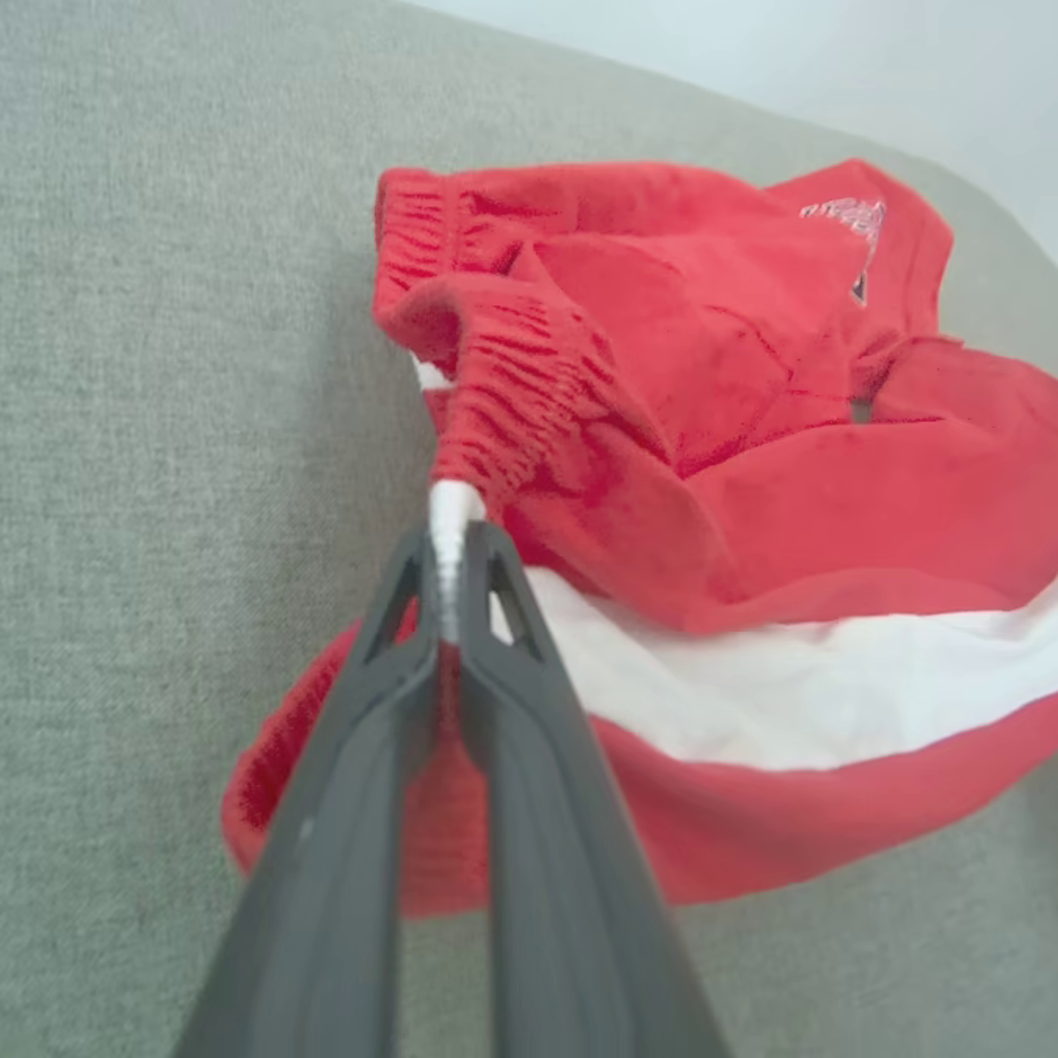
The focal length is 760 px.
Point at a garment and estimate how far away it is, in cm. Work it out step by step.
Location: (720, 449)
Edges: (659, 164), (1008, 786)
Apparent size = sqrt((1008 - 659)^2 + (786 - 164)^2) = 713 px
Real size ≈ 21.1 cm
Depth = focal length * real size / apparent size = 760 * 21.1 / 713 = 22.5 cm
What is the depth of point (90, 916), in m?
0.132
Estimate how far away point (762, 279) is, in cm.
24.3
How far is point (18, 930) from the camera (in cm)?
12.7
